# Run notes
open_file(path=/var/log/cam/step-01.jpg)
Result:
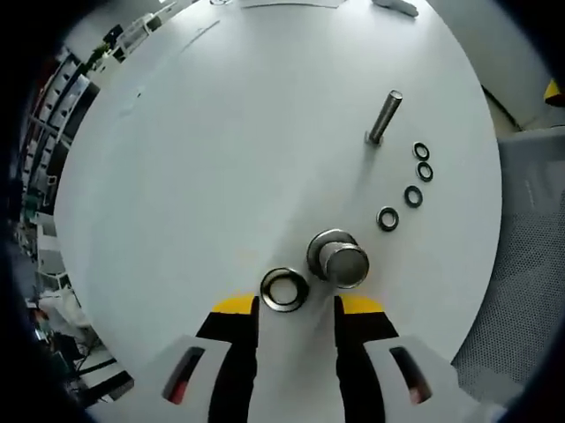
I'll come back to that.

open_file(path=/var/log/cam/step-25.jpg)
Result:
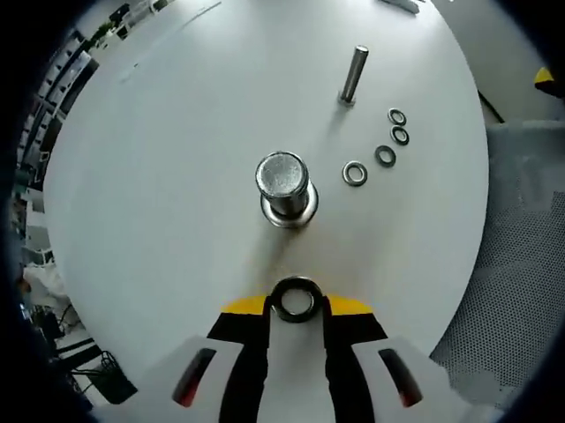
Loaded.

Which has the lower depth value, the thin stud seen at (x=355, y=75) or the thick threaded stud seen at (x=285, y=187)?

thick threaded stud

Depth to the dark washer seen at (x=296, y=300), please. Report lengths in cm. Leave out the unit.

12.5

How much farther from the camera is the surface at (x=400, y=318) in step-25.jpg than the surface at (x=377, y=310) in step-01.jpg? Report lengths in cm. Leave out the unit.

4.3

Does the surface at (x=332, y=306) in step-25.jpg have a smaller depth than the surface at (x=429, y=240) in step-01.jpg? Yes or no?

Yes

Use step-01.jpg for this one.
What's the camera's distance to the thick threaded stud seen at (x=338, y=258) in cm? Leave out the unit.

7.3

